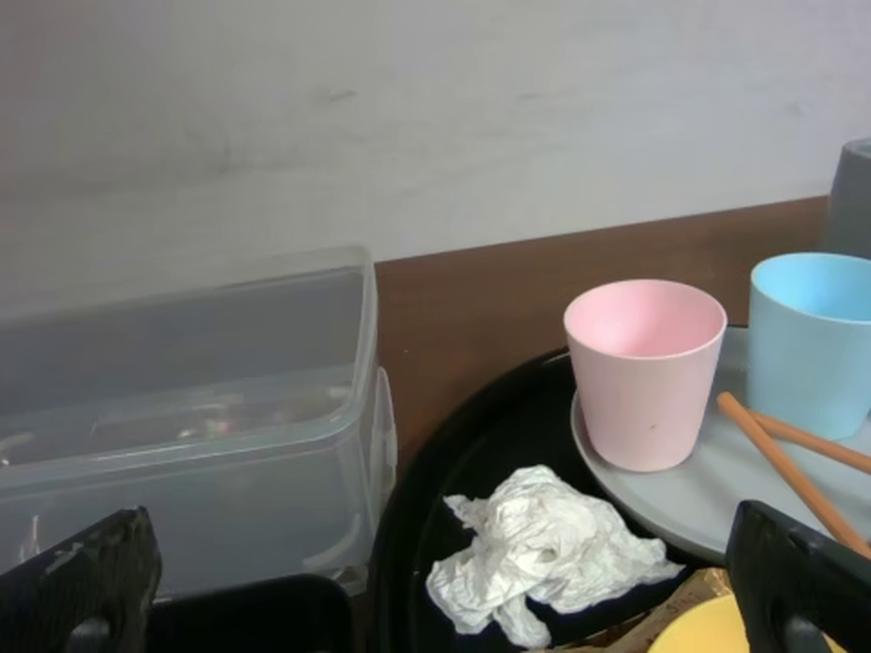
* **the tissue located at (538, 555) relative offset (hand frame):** Right 3.7 cm, then down 11.7 cm, then forward 10.4 cm
